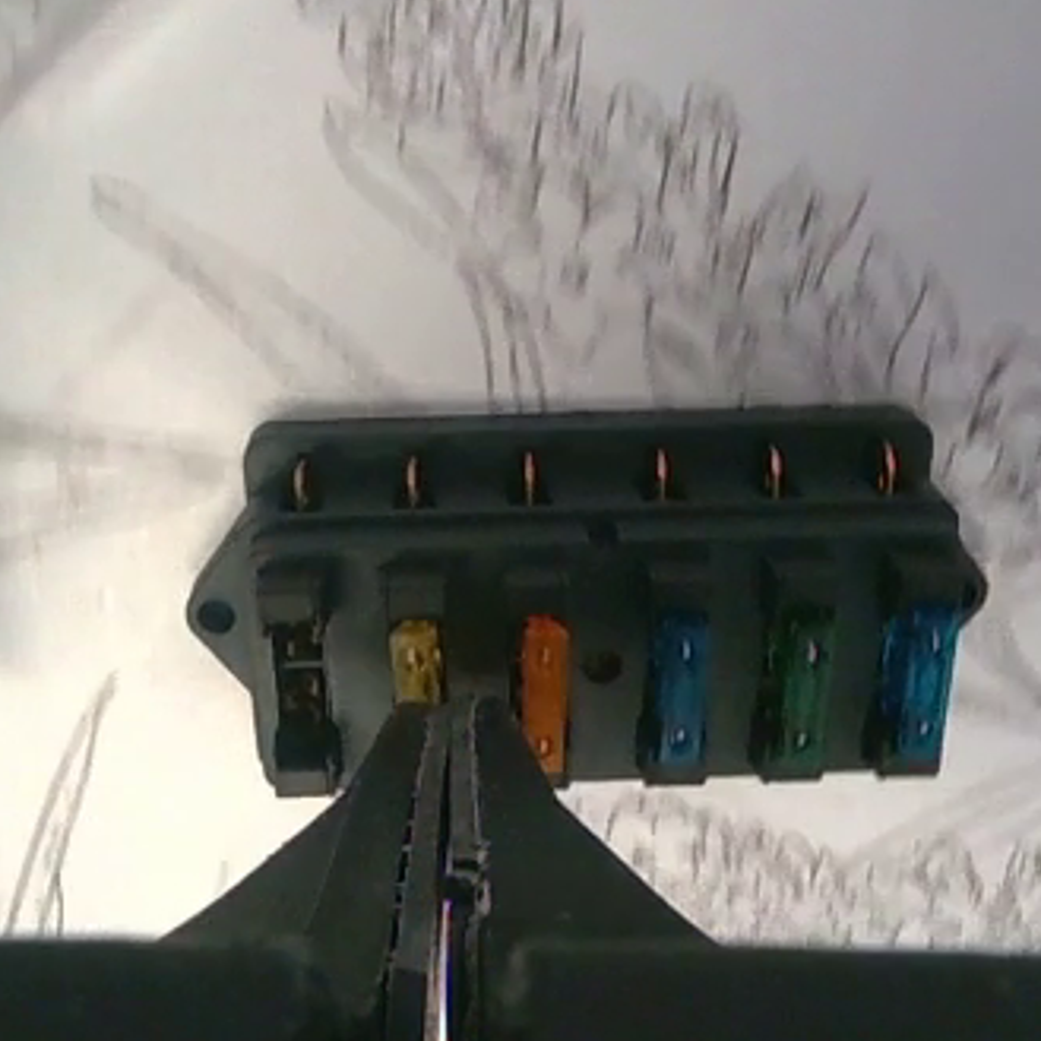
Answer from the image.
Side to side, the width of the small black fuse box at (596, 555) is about 4.9 cm.
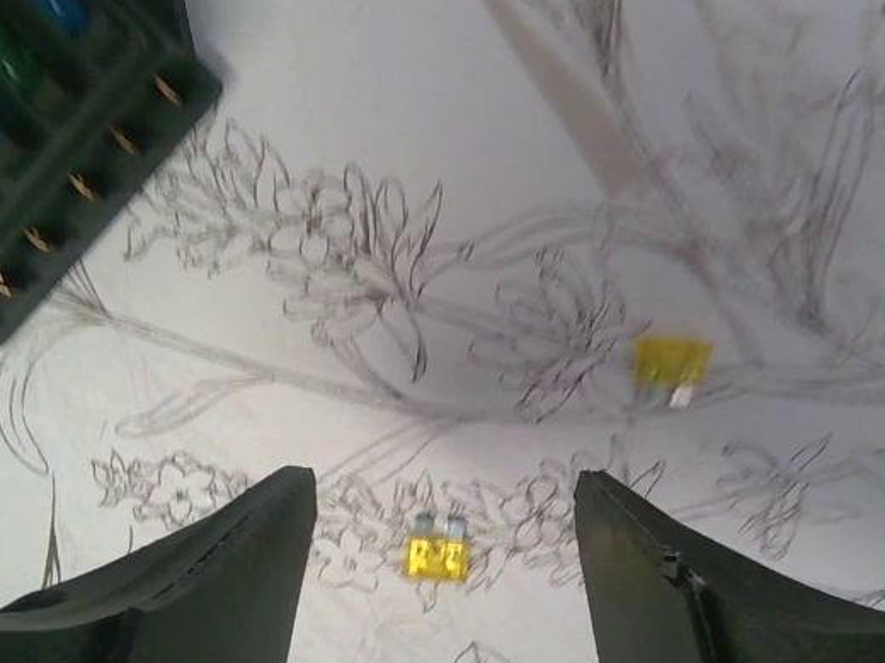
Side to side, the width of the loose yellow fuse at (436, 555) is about 1.8 cm.
